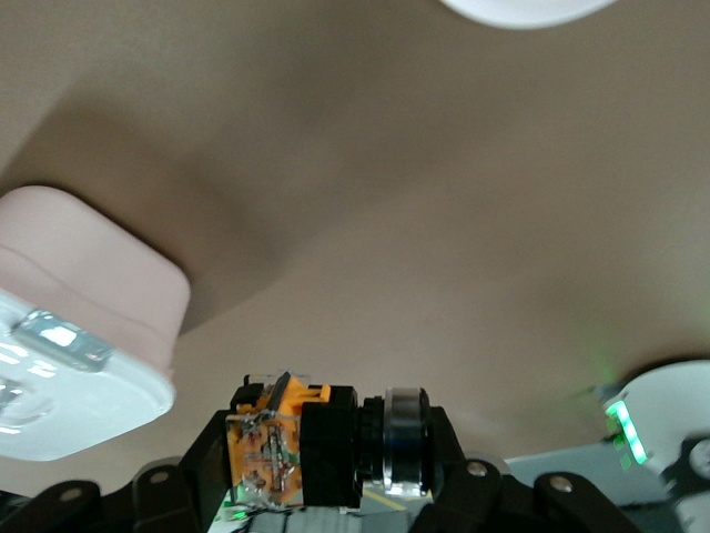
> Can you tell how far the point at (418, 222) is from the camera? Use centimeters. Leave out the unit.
40.8
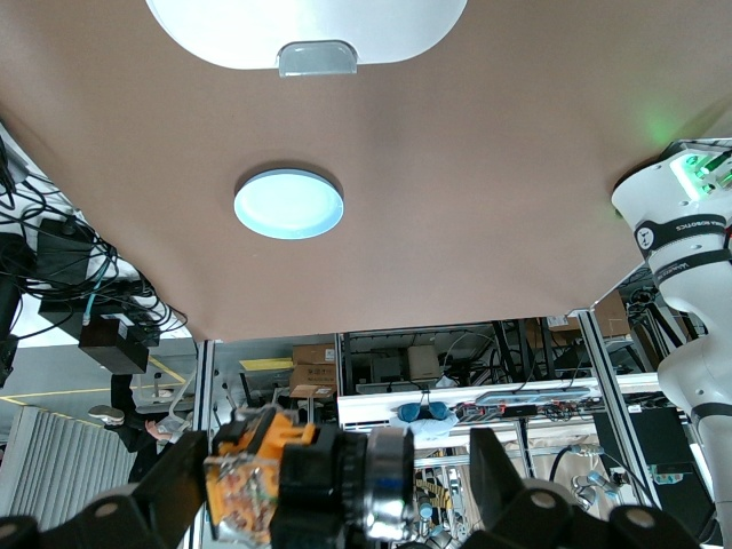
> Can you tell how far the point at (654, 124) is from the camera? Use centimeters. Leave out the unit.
67.9
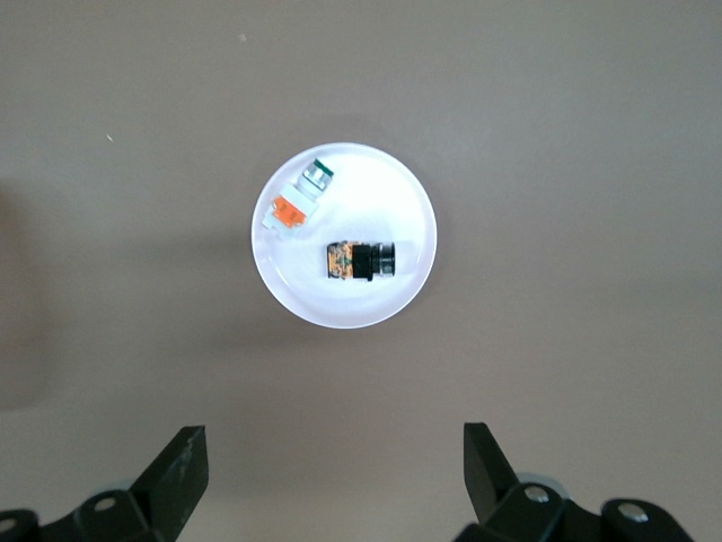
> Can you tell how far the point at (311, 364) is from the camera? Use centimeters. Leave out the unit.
47.6
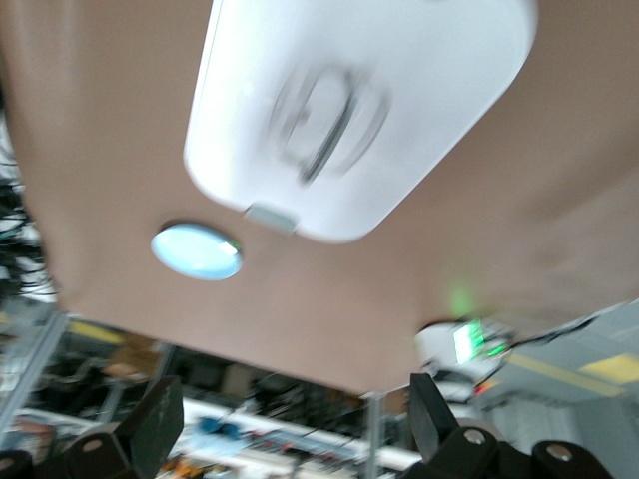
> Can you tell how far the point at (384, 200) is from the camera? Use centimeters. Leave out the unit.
43.7
